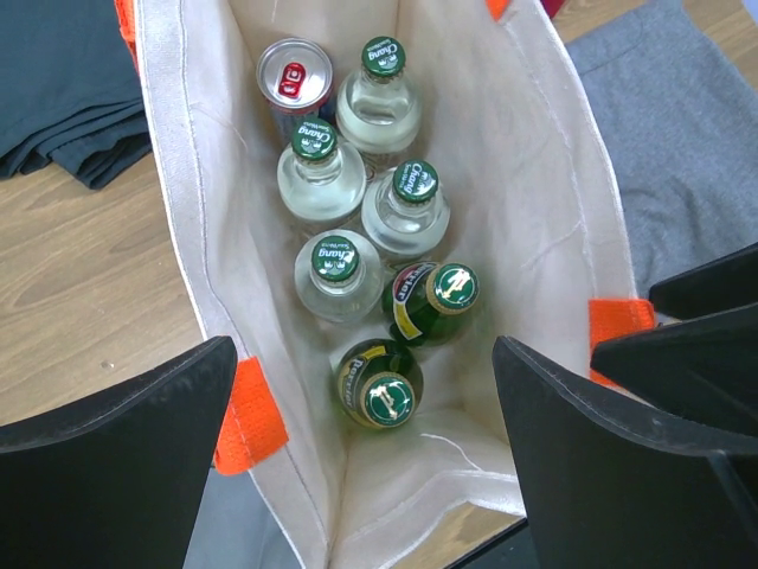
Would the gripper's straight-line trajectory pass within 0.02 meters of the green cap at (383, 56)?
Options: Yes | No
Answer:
Yes
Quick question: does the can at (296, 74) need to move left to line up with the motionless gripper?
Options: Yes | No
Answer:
No
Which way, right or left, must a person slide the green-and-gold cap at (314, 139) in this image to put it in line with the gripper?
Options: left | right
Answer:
right
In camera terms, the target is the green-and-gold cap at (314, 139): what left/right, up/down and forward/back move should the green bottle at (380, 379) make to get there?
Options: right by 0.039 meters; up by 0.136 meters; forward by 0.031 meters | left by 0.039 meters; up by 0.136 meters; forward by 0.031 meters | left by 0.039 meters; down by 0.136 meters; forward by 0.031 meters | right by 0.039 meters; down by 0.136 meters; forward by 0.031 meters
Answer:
left by 0.039 meters; up by 0.136 meters; forward by 0.031 meters
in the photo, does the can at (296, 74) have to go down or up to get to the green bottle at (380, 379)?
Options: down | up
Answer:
down
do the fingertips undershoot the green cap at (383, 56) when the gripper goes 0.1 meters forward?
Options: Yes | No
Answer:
Yes
